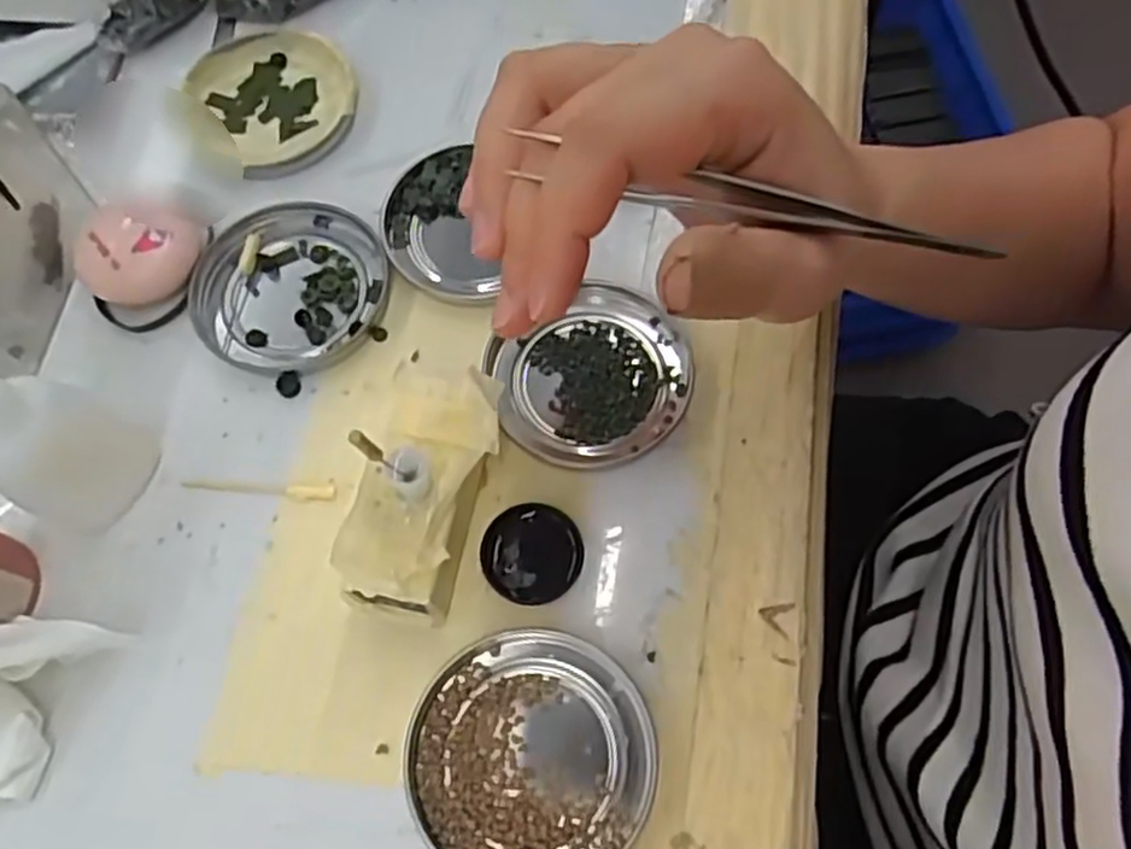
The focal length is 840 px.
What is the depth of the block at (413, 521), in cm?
29.5
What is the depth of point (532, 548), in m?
0.30
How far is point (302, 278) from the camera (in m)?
0.34
